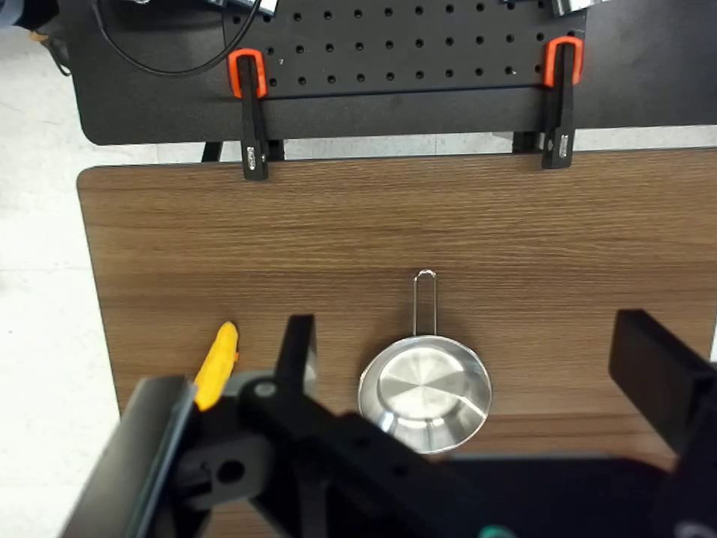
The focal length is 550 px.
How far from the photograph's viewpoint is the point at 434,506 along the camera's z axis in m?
0.075

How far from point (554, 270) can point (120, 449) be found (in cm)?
49.1

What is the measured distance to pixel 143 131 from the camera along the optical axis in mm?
495

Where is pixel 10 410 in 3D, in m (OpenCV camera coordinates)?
(-0.900, 0.367, 1.445)

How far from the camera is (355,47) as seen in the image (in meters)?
0.460

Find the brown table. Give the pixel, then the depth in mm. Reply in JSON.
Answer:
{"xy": [402, 225], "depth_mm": 516}

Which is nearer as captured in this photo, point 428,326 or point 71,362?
point 428,326

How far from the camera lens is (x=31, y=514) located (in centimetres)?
156.4

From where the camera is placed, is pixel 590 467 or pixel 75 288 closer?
pixel 590 467

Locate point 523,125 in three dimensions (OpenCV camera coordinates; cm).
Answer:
(14.5, -12.6, 48.0)

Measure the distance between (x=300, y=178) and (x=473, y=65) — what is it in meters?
0.180

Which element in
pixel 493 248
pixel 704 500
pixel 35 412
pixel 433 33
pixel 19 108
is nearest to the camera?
pixel 704 500

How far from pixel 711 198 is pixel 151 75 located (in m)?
0.514

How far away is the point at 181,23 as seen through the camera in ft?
1.519

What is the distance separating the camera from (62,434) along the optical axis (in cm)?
147.0

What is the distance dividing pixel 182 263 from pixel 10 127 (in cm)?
92.2

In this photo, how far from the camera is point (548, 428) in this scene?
1.916ft

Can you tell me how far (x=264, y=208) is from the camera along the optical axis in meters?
0.515
